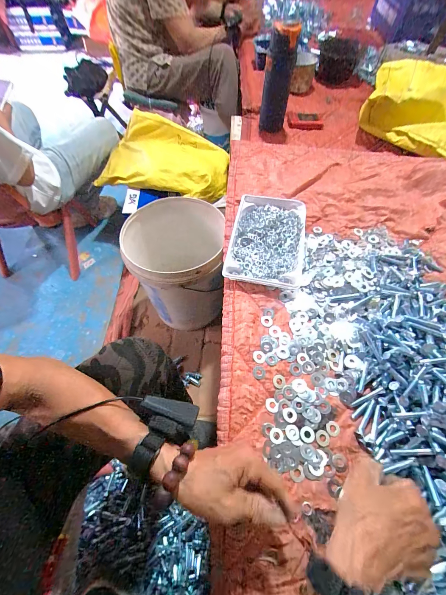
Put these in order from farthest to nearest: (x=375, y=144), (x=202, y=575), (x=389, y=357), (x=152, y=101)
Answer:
(x=152, y=101) > (x=375, y=144) > (x=202, y=575) > (x=389, y=357)

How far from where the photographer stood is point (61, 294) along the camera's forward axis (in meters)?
0.991

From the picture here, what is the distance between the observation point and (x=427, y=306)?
0.468 meters

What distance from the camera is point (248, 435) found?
392mm

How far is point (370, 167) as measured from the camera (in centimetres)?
67.0

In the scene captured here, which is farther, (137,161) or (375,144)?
(137,161)

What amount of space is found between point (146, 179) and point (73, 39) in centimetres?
98.0

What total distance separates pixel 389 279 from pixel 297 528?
1.390 feet

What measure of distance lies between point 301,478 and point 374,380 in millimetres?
185

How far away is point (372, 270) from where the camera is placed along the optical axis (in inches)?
19.89

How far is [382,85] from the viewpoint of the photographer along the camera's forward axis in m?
0.927

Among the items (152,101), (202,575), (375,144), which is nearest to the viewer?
(202,575)

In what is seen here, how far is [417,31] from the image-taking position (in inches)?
33.97

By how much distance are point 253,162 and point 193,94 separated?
68.0cm

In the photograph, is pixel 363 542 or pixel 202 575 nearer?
pixel 363 542

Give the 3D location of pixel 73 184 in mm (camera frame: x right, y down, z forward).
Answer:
(-491, -369, 865)

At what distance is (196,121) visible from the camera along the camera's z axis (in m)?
1.326

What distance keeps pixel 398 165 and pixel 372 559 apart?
77.3cm

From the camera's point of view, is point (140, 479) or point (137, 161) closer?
point (140, 479)

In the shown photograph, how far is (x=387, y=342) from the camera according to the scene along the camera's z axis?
429 millimetres

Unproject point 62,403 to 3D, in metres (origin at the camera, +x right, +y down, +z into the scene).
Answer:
(-0.195, 0.128, 0.320)

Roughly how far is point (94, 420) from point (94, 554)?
52.3 centimetres

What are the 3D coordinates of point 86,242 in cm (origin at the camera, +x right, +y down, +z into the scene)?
(-56.9, -23.1, 110.1)
